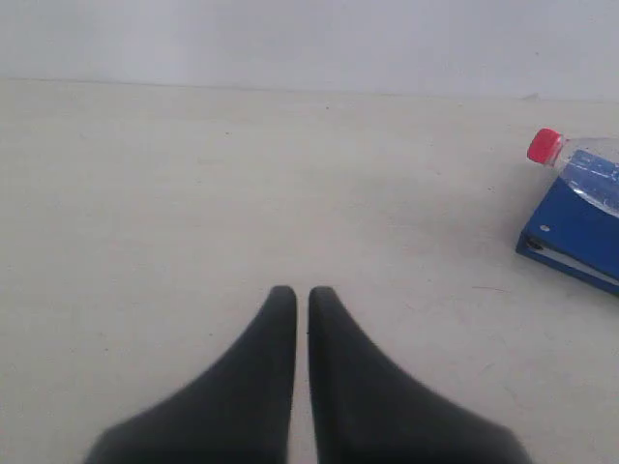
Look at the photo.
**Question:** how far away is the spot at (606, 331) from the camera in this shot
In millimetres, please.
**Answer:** Seen from the camera, the spot at (606, 331) lies at a depth of 343 millimetres.

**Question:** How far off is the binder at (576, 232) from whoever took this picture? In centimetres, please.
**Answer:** Seen from the camera, the binder at (576, 232) lies at a depth of 39.2 centimetres.

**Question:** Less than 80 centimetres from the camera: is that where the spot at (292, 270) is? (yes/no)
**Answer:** yes

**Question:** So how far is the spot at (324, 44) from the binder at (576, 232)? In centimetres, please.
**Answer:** The spot at (324, 44) and the binder at (576, 232) are 38.2 centimetres apart.

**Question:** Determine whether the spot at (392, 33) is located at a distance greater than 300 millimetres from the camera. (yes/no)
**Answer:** yes

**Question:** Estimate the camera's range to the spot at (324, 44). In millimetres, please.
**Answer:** Looking through the camera, the spot at (324, 44) is about 621 millimetres away.

